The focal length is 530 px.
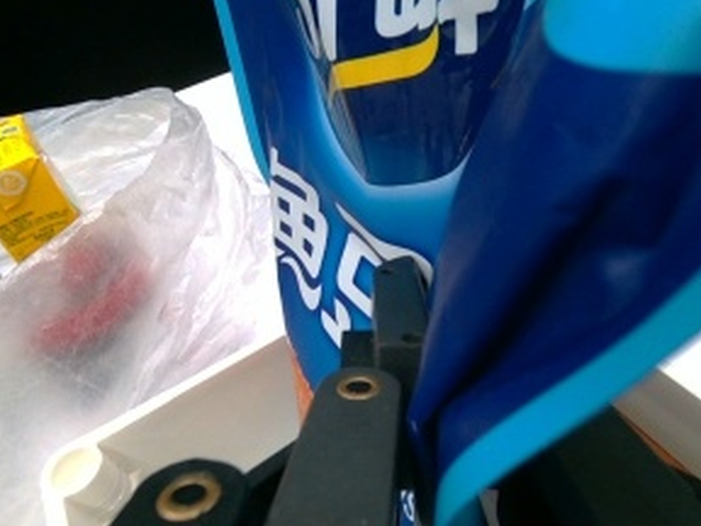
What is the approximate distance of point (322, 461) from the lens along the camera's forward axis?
0.06m

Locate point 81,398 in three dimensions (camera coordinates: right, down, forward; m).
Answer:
(-0.108, 0.054, 0.217)

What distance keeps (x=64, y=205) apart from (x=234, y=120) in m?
0.23

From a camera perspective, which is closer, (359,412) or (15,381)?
(359,412)

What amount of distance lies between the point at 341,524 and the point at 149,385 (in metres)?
0.21

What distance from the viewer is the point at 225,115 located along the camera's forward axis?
523mm

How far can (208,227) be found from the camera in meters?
0.26

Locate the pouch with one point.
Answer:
[546, 191]

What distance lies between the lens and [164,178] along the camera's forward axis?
0.24 m

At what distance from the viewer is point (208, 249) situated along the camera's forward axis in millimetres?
262

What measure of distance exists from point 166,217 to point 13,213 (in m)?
0.12

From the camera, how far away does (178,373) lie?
24.8cm

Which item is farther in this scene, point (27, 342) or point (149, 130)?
point (149, 130)

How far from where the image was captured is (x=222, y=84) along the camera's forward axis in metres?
0.57

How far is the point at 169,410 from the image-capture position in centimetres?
19.7

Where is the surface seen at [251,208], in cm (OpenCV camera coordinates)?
(-5.8, -3.3, 31.8)

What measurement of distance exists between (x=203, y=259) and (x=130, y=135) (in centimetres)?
15.9

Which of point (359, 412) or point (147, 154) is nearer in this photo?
point (359, 412)
